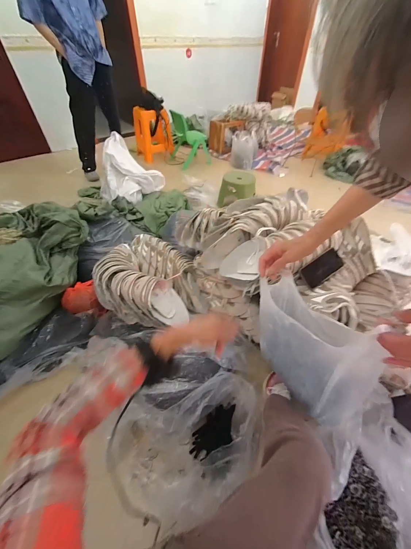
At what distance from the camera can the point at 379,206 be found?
6.566ft

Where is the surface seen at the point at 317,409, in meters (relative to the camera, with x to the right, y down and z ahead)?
(0.262, 0.316, 0.518)

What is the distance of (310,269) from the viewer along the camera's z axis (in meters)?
0.995

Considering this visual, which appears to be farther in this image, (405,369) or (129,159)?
(129,159)

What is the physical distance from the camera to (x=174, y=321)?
0.880m

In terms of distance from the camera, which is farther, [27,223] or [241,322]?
[27,223]

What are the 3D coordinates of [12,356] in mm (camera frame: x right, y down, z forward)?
(-846, 359, 971)

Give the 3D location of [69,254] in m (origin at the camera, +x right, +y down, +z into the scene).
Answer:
(-0.699, -0.104, 1.138)

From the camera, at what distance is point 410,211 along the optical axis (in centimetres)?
187.9

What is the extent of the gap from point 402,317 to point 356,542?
1.675 ft

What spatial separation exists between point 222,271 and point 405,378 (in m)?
0.649

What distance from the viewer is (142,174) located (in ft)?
6.269

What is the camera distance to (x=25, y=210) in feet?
4.157

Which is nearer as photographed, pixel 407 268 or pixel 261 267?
pixel 261 267

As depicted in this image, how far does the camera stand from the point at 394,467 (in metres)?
0.511

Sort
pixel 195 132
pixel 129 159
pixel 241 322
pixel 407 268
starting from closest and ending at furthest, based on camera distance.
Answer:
pixel 241 322
pixel 407 268
pixel 129 159
pixel 195 132

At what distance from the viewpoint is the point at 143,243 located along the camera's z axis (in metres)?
1.077

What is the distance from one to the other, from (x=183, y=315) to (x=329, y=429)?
57.5 cm

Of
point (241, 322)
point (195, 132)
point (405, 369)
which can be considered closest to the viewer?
point (405, 369)

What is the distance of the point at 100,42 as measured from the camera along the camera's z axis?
5.890ft

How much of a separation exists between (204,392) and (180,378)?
93 mm

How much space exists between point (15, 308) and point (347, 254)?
136.7 centimetres

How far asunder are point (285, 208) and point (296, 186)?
5.966ft
